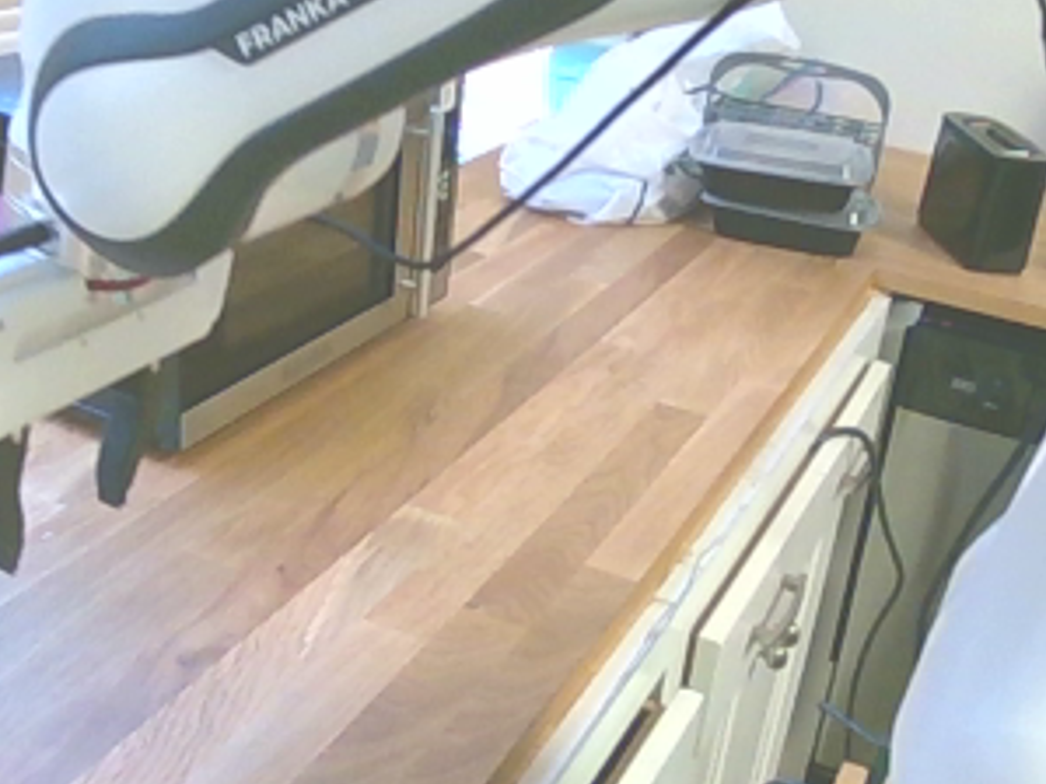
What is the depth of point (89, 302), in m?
0.660
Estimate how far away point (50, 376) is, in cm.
65.2
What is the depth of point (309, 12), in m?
0.465
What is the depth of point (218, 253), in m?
0.515
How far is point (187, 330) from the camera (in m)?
0.750
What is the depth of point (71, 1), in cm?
57.6
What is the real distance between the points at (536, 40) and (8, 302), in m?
0.279
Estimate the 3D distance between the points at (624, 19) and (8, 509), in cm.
40.2
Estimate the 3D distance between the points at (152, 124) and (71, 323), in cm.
19.9
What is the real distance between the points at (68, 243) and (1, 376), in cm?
6.7
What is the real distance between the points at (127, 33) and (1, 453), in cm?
25.2
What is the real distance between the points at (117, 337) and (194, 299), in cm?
6.4
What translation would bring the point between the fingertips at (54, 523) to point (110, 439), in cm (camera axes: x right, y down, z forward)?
2.5, -4.5, 1.8
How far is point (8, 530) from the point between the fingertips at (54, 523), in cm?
5.8
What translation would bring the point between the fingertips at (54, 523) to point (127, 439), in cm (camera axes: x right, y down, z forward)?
3.6, -4.5, 1.3
